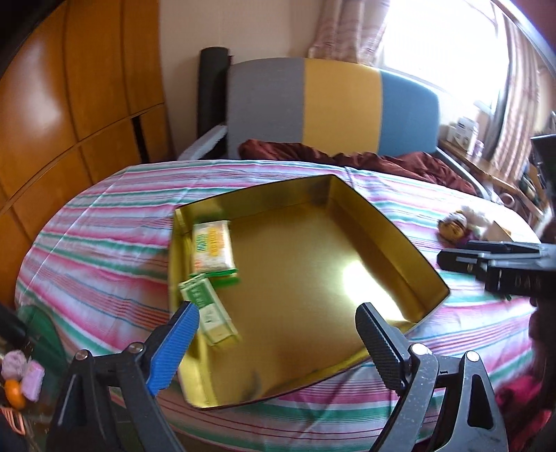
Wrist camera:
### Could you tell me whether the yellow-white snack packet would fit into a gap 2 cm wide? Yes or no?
no

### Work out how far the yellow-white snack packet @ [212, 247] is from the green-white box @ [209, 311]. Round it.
~10 cm

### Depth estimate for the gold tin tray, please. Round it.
~27 cm

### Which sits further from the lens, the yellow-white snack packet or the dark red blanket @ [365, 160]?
the dark red blanket

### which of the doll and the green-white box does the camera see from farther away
the doll

